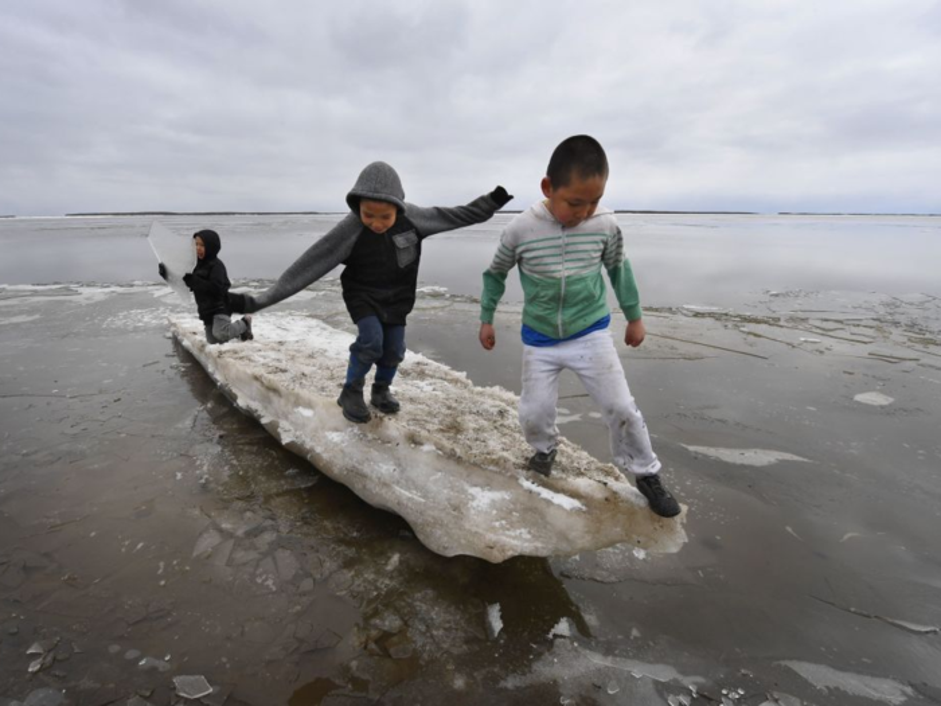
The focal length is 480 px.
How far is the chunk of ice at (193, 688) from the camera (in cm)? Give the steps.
Edge pixels: (174, 687), (212, 687)
Real size ≈ 19.6 cm
Size in the image = 212 − 174 = 38 px
Distance = focal length × real size / size in the image = 480 × 19.6 / 38 = 247.6 cm
